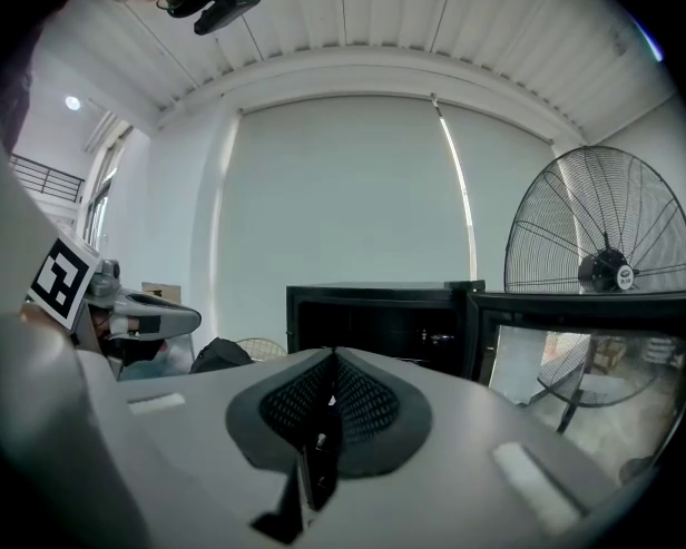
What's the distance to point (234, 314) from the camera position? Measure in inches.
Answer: About 40.8 in from the camera.
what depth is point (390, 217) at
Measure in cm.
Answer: Its depth is about 96.1 cm.
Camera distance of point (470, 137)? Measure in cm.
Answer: Roughly 89.8 cm.
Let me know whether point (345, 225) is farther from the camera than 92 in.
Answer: No
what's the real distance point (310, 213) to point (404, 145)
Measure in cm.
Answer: They're about 81.3 cm apart.
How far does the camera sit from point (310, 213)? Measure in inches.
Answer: That's 39.3 in.
